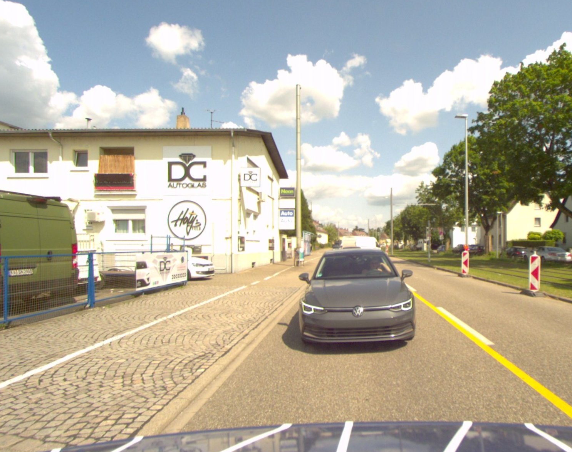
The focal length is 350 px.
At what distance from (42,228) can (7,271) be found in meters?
1.20

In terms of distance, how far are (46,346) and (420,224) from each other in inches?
3003

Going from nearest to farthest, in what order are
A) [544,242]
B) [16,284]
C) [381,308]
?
[381,308] → [16,284] → [544,242]

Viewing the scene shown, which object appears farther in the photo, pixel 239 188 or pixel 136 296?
pixel 239 188

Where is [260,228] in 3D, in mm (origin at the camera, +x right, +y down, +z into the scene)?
(-1342, 185, 23114)

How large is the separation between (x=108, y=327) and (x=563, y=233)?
176ft

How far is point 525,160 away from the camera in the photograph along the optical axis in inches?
862

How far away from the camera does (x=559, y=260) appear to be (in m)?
23.2

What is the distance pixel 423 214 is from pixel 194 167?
188ft

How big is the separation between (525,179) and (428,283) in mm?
15763

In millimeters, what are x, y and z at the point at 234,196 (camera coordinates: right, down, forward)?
(-2337, -1441, 18792)

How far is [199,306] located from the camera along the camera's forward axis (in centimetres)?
968

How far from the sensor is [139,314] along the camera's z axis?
880cm

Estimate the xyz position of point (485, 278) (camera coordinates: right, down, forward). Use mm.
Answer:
(9022, 2339, 14229)

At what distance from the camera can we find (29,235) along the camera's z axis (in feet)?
28.3

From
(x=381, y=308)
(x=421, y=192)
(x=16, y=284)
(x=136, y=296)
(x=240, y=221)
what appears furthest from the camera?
(x=421, y=192)

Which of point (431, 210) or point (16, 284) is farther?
point (431, 210)

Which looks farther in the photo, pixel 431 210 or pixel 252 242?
pixel 431 210

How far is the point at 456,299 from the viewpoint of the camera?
30.5 ft

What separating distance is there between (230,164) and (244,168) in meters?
1.08

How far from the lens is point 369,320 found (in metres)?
4.52

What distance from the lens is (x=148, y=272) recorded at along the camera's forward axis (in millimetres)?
11108

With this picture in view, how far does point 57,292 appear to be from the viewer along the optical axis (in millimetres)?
8009
